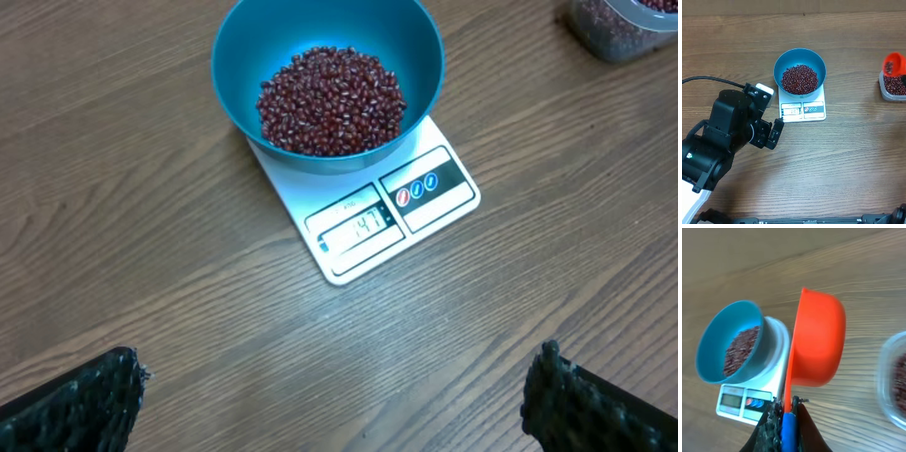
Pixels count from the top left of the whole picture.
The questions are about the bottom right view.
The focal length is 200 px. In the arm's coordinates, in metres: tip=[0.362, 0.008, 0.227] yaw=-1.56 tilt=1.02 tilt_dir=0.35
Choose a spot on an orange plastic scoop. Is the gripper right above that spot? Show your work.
Orange plastic scoop: pixel (816, 336)
Where the gripper would land: (875, 438)
Gap right in the picture ≈ 0.011 m (as if seen from straight overhead; perspective puts the point's pixel left of the landing spot)
Gap up in the picture ≈ 0.042 m
Picture right, in the arm's axes = (cos(yaw), sin(yaw)) = (cos(-1.56), sin(-1.56)) = (0.011, -1.000)
Picture up, in the arm's axes = (-sin(yaw), cos(yaw)) = (1.000, 0.011)
Move = gap right · picture right + gap up · picture up = 0.011 · (0.011, -1.000) + 0.042 · (1.000, 0.011) = (0.042, -0.011) m
Target = tip + move = (0.362, 0.008) + (0.042, -0.011) = (0.404, -0.003) m
Distance to move = √(0.042² + (-0.011)²) = 0.043 m
Lined up (within 0.02 m)? 0.043 ≥ 0.02, so no
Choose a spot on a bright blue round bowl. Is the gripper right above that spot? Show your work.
Bright blue round bowl: pixel (720, 334)
Where the gripper would land: (875, 438)
Gap right in the picture ≈ -0.275 m
Gap up in the picture ≈ 0.209 m
Picture right, in the arm's axes = (cos(yaw), sin(yaw)) = (cos(-1.56), sin(-1.56)) = (0.011, -1.000)
Picture up, in the arm's axes = (-sin(yaw), cos(yaw)) = (1.000, 0.011)
Move = gap right · picture right + gap up · picture up = -0.275 · (0.011, -1.000) + 0.209 · (1.000, 0.011) = (0.206, 0.277) m
Target = tip + move = (0.362, 0.008) + (0.206, 0.277) = (0.568, 0.285) m
Distance to move = √(0.206² + 0.277²) = 0.345 m
Lined up (within 0.02 m)? 0.345 ≥ 0.02, so no
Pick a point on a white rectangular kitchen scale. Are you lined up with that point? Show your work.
White rectangular kitchen scale: pixel (735, 402)
Where the gripper would land: (875, 438)
Gap right in the picture ≈ -0.258 m
Gap up in the picture ≈ 0.071 m
Picture right, in the arm's axes = (cos(yaw), sin(yaw)) = (cos(-1.56), sin(-1.56)) = (0.011, -1.000)
Picture up, in the arm's axes = (-sin(yaw), cos(yaw)) = (1.000, 0.011)
Move = gap right · picture right + gap up · picture up = -0.258 · (0.011, -1.000) + 0.071 · (1.000, 0.011) = (0.068, 0.259) m
Target = tip + move = (0.362, 0.008) + (0.068, 0.259) = (0.430, 0.267) m
Distance to move = √(0.068² + 0.259²) = 0.268 m
Lined up (within 0.02 m)? 0.268 ≥ 0.02, so no
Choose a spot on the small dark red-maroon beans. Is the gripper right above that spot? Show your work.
Small dark red-maroon beans: pixel (741, 346)
Where the gripper would land: (875, 438)
Gap right in the picture ≈ -0.226 m
Gap up in the picture ≈ 0.174 m
Picture right, in the arm's axes = (cos(yaw), sin(yaw)) = (cos(-1.56), sin(-1.56)) = (0.011, -1.000)
Picture up, in the arm's axes = (-sin(yaw), cos(yaw)) = (1.000, 0.011)
Move = gap right · picture right + gap up · picture up = -0.226 · (0.011, -1.000) + 0.174 · (1.000, 0.011) = (0.172, 0.228) m
Target = tip + move = (0.362, 0.008) + (0.172, 0.228) = (0.534, 0.236) m
Distance to move = √(0.172² + 0.228²) = 0.286 m
Lined up (within 0.02 m)? 0.286 ≥ 0.02, so no
